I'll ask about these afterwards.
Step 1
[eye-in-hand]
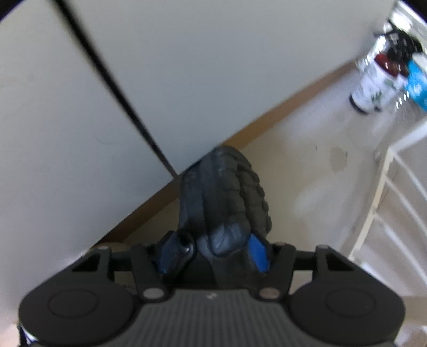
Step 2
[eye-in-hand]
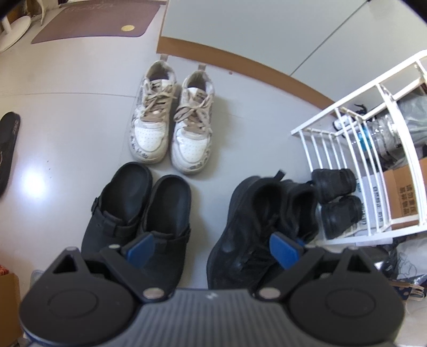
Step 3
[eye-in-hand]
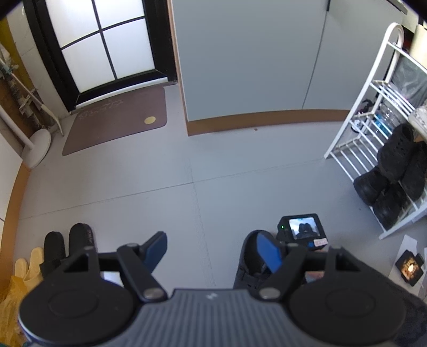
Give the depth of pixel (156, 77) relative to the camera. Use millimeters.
About 1012 mm.

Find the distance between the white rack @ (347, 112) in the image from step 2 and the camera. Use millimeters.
519 mm from the camera.

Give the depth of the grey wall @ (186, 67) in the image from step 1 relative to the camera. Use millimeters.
About 101 mm.

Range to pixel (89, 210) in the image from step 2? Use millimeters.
Its depth is about 406 mm.

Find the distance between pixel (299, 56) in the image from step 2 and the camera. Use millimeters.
Estimated at 532 mm.

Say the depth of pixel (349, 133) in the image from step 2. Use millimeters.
Around 774 mm.

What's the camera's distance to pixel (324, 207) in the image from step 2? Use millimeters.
Its depth is about 551 mm.

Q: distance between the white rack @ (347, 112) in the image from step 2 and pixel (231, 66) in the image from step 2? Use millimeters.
That's roughly 449 mm.

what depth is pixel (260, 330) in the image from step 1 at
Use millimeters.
Roughly 43 mm from the viewpoint.

